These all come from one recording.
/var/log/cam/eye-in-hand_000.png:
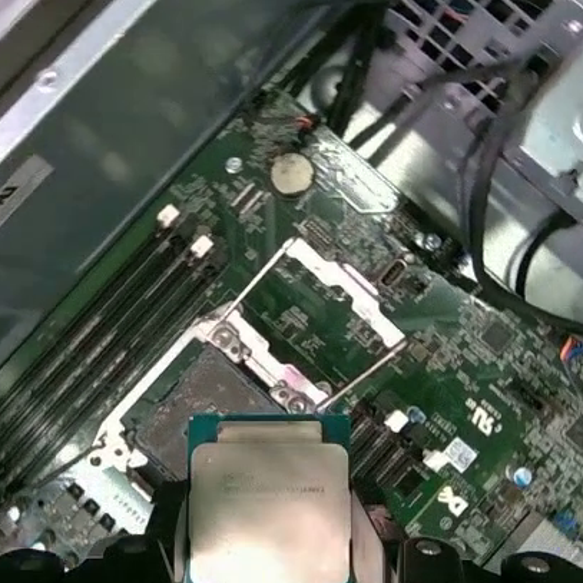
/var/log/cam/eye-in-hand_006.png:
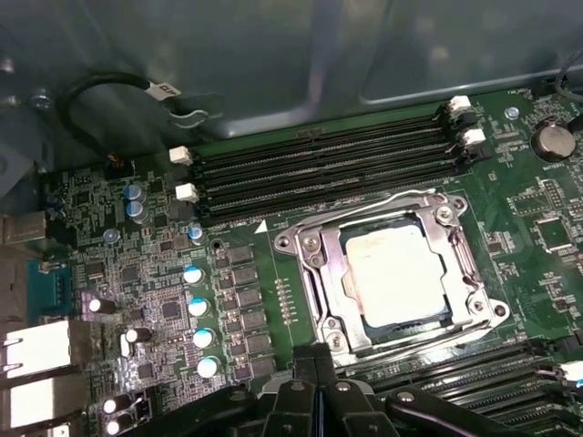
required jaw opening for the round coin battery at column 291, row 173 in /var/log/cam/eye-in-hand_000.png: 0.021 m.
